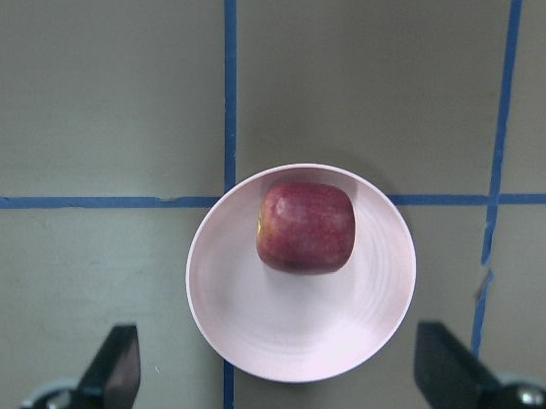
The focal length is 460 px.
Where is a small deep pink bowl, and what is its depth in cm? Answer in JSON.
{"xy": [284, 326], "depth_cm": 42.9}
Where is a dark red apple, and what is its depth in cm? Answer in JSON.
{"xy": [306, 235], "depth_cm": 33.1}
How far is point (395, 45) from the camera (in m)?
0.39
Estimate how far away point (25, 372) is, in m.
0.43
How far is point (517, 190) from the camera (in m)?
0.42
